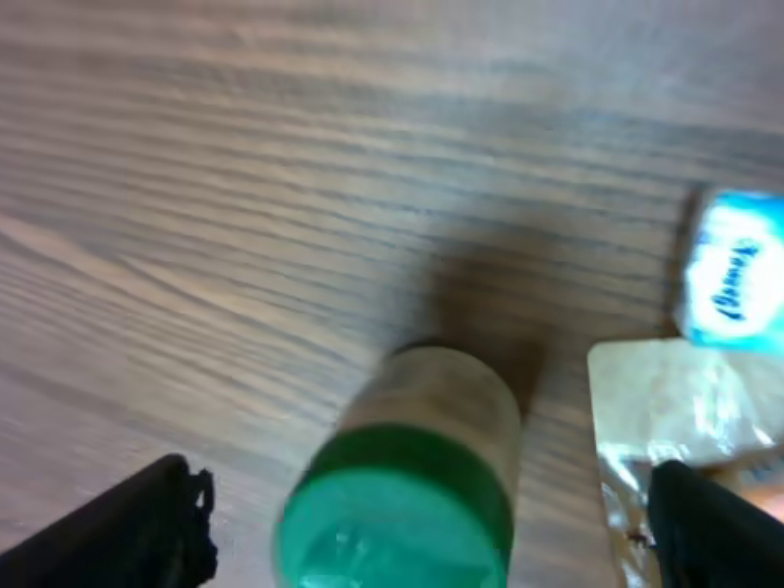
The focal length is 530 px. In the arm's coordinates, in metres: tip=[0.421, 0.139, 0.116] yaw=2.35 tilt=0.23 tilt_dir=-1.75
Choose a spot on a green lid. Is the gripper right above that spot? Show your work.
Green lid: pixel (396, 516)
Where the gripper would land: (477, 308)
Error right in the picture ≈ -0.011 m
Error up in the picture ≈ -0.021 m
Picture right, in the arm's axes = (cos(yaw), sin(yaw)) = (cos(2.35), sin(2.35)) = (-0.703, 0.711)
Picture up, in the arm's axes = (-sin(yaw), cos(yaw)) = (-0.711, -0.703)
Move = error right × picture right + error up × picture up = -0.011 × (-0.703, 0.711) + (-0.021) × (-0.711, -0.703) = (0.023, 0.007) m
Goal = tip + move = (0.421, 0.139) + (0.023, 0.007) = (0.444, 0.146) m
Distance to move = √(0.023² + 0.007²) = 0.024 m
Lined up (within 0.02 m)? 0.024 ≥ 0.02, so no
